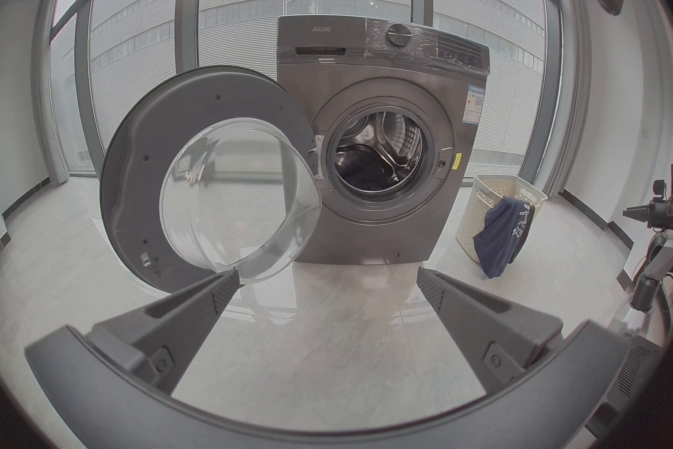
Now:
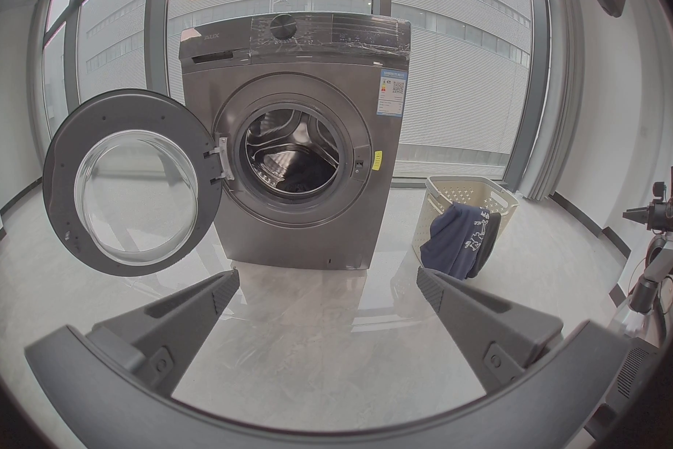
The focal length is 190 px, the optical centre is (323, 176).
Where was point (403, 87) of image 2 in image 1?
[481, 101]
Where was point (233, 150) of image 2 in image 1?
[328, 148]
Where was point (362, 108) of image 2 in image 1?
[452, 116]
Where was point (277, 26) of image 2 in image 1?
[393, 33]
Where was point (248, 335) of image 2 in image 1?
[334, 335]
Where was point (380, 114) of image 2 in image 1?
[464, 122]
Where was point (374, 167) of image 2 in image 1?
[453, 167]
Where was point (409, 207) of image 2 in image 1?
hidden
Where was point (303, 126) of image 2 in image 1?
[369, 127]
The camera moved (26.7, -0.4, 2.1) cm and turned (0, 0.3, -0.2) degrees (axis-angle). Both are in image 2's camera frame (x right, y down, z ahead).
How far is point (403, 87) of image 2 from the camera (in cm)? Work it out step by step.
Same point in image 1: (481, 101)
Lens distortion: too large to triangulate
Depth by eye ≈ 41.4 cm
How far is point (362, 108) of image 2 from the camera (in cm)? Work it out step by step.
Same point in image 1: (452, 116)
Lens distortion: too large to triangulate
Depth by eye ≈ 44.0 cm
